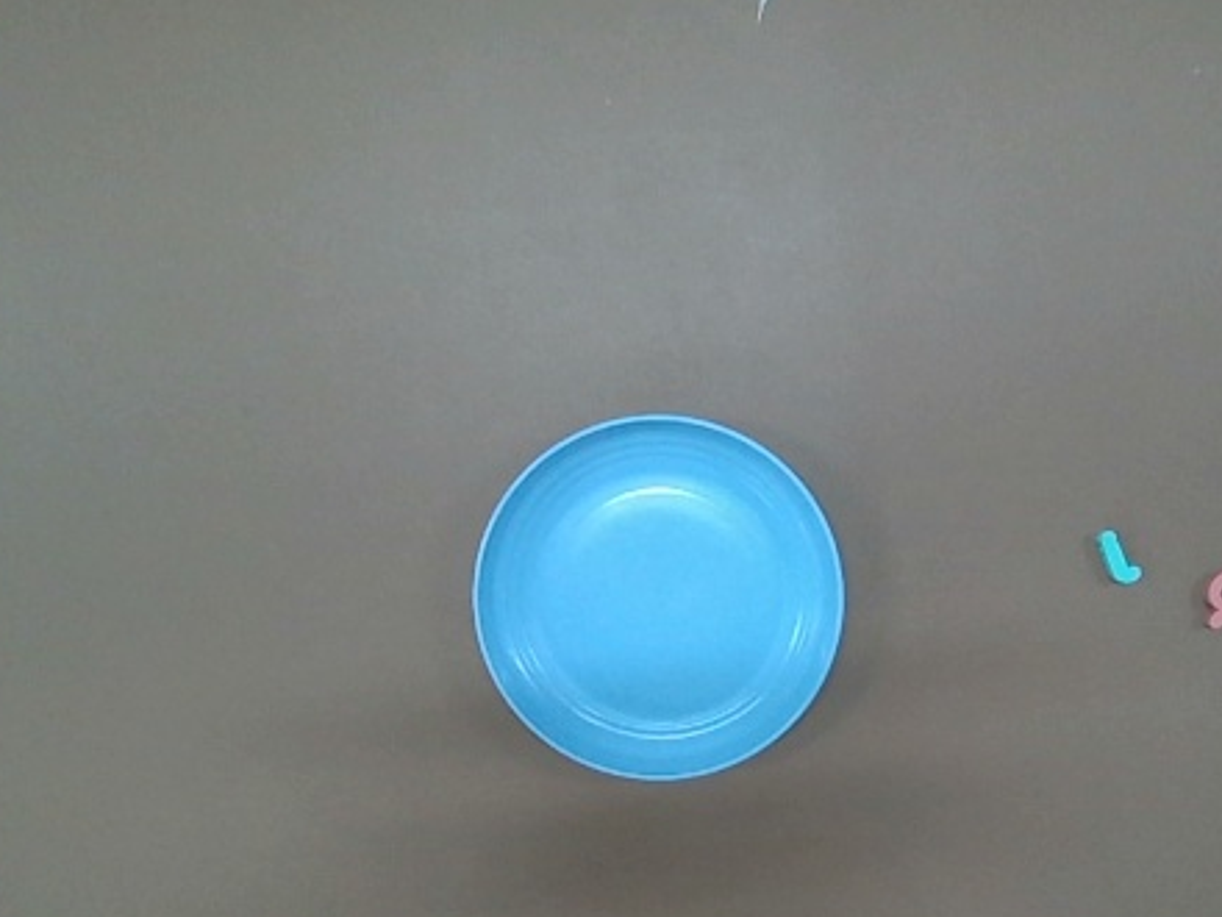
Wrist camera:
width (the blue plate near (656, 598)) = 19.8 cm.
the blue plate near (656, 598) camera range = 59.2 cm.
